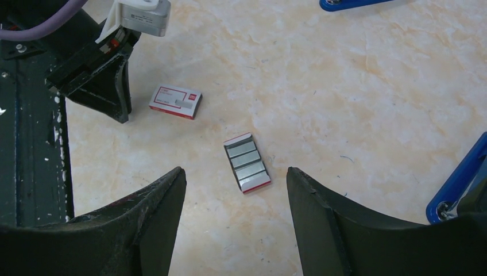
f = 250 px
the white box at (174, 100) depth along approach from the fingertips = 190 mm
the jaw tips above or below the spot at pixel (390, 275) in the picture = above
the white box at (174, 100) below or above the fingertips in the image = above
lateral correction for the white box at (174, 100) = left
